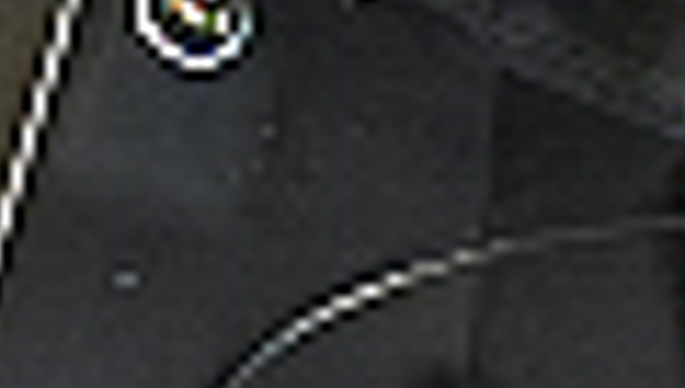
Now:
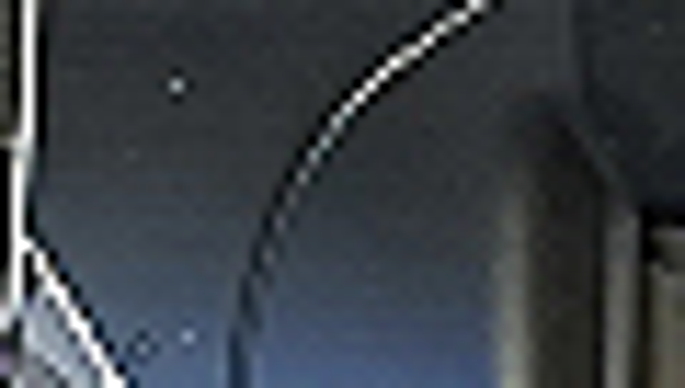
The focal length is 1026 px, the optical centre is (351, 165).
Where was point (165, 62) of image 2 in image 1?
[122, 260]
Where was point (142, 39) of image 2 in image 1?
[108, 236]
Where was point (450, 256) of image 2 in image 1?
out of view
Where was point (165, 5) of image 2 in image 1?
[135, 211]
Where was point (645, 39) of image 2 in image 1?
[520, 335]
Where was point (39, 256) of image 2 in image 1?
out of view
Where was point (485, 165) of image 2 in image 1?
out of view
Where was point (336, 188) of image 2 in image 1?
out of view
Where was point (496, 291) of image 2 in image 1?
out of view
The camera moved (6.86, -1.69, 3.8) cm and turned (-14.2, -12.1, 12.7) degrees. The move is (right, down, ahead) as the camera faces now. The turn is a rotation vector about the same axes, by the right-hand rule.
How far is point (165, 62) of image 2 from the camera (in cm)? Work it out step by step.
In image 1: (122, 260)
Lens distortion: small
Corrected for the turn = (122, 260) rotated by (14.2, 12.1, -12.7) degrees = (339, 30)
Shift in x = 339 - 165 = 174 px
Pixels from centre = 339 - 351 = -12 px
Depth = (focal length · move right - pixels from centre · move ahead) / shift = (1026 · 6.86 - (-12) · 3.8) / 174 = (7038.36 - (-45.6)) / 174 = 7083.96 / 174 = 40.7 cm
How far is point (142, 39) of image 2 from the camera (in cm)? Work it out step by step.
In image 1: (108, 236)
Lens distortion: small
Corrected for the turn = (108, 236) rotated by (14.2, 12.1, -12.7) degrees = (320, 10)
Shift in x = 320 - 142 = 178 px
Pixels from centre = 320 - 351 = -31 px
Depth = (focal length · move right - pixels from centre · move ahead) / shift = (1026 · 6.86 - (-31) · 3.8) / 178 = (7038.36 - (-117.8)) / 178 = 7156.16 / 178 = 40.2 cm
